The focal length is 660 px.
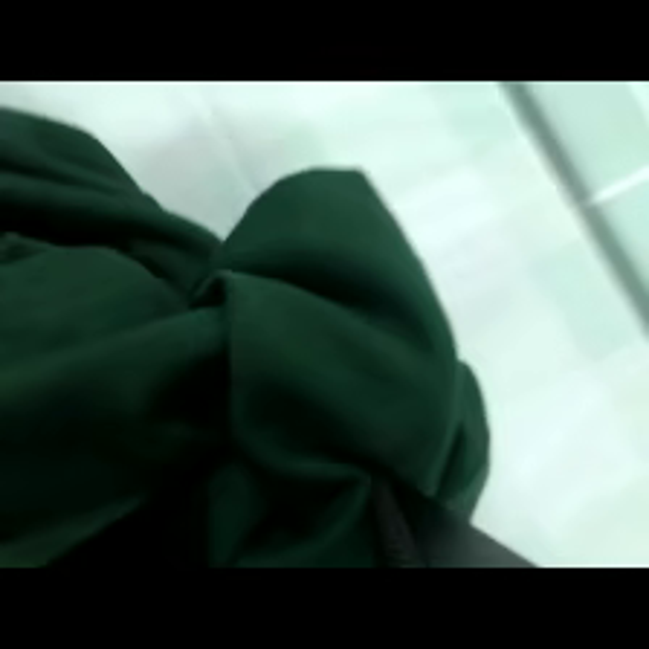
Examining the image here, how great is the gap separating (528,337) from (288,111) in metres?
0.13

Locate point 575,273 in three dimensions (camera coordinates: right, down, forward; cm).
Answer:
(11.6, -3.4, 26.3)

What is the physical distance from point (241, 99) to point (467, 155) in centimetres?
9.1

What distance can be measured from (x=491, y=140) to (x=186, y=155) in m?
0.12

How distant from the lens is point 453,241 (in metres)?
0.26

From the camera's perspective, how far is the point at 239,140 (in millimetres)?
255

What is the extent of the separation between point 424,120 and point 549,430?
130 millimetres

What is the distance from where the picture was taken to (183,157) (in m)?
0.25

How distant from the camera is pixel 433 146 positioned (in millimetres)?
260

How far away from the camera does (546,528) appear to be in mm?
255

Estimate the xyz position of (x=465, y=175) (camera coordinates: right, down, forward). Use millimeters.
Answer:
(72, -73, 261)

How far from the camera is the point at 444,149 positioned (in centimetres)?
26.1

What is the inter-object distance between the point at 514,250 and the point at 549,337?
3.7 centimetres

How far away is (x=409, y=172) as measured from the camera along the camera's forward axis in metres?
0.26

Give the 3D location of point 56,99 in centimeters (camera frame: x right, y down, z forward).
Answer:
(-8.5, -9.9, 25.2)

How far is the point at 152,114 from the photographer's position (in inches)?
10.02

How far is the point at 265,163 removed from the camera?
255mm

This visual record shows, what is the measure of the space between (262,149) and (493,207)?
0.307 ft
